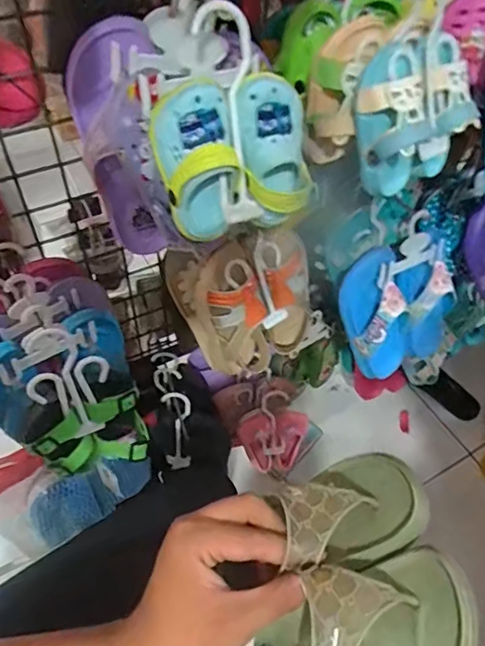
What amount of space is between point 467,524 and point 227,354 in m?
0.729

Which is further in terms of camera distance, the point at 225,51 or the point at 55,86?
the point at 55,86

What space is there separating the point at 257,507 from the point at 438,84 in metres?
0.410

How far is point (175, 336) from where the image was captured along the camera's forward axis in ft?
2.875

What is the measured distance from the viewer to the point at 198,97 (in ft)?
1.226

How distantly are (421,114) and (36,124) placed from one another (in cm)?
38.4

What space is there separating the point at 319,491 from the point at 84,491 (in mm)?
499

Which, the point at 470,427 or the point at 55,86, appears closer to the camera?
the point at 55,86

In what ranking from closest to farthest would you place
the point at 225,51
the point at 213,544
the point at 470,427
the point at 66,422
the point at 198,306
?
the point at 213,544 < the point at 225,51 < the point at 66,422 < the point at 198,306 < the point at 470,427

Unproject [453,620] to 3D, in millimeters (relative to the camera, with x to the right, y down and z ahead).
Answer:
(117, 165, 285)

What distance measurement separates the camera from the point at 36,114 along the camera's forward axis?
51.4 cm

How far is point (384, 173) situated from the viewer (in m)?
0.502

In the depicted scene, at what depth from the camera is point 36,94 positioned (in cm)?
52.9

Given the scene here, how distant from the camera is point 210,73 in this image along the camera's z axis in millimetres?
429

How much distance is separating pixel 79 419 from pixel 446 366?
2.952ft

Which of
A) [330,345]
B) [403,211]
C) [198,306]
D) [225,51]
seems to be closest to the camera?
[225,51]

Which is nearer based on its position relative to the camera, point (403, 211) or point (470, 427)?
point (403, 211)

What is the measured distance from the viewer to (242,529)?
13.28 inches

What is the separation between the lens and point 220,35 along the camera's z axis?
16.23 inches

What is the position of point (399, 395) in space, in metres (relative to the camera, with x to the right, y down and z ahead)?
(0.362, 0.167, 1.182)

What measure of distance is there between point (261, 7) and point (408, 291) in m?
0.388

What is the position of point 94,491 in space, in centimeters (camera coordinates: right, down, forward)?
(-21.6, 24.6, 74.8)

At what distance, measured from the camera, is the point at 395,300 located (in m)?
0.654
